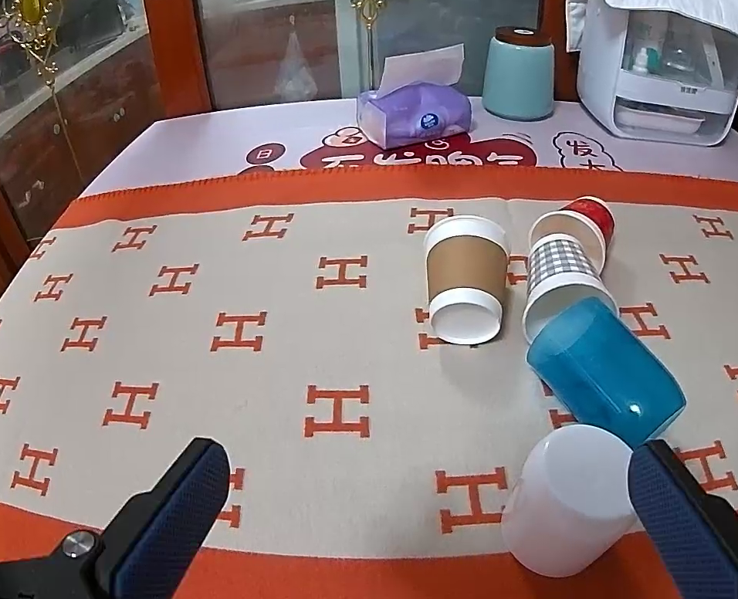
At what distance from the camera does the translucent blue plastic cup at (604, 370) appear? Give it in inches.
10.9
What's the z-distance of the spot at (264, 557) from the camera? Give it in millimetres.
259
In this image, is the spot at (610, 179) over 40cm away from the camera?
Yes
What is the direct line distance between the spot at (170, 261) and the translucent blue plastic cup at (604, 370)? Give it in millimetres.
424
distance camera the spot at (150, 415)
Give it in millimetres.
340
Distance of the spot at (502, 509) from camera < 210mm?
No
